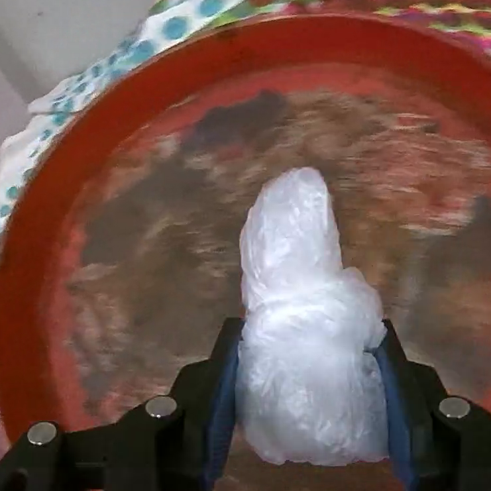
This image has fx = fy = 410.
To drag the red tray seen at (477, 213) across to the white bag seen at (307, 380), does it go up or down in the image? Down.
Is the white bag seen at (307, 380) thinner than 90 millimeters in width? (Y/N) Y.
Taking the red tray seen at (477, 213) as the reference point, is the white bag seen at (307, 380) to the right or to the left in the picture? Left.
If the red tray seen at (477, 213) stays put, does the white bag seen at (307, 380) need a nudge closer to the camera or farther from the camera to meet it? Farther.
